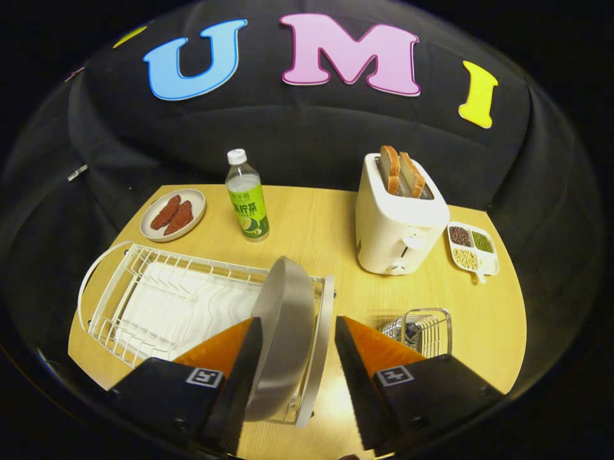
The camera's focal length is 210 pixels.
**Question:** Distance from camera to the dish rack at (168, 301): does it exceed 50cm?
**Answer:** no

**Question:** The table at (321, 224): how much farther than the toaster at (398, 221)? (in cm)
**Answer:** roughly 20.4cm

**Question:** How much more distant than the spot at (407, 366) is the bottle at (246, 195)? (in cm)
**Answer:** roughly 26.1cm

**Question:** Find the difference in distance from the camera, the spot at (442, 191) versus the spot at (255, 338). (in cm)
**Answer:** roughly 50.2cm

**Question:** how far away is the spot at (217, 99) from the camera in this shot
(in cm)
**Answer:** roughly 39.6cm

**Question:** What is the depth value of the spot at (269, 193)? (in cm)
**Answer:** roughly 54.9cm

**Question:** Distance from camera: which is greater, the spot at (374, 277) or the spot at (238, 329)?
**Answer:** the spot at (374, 277)

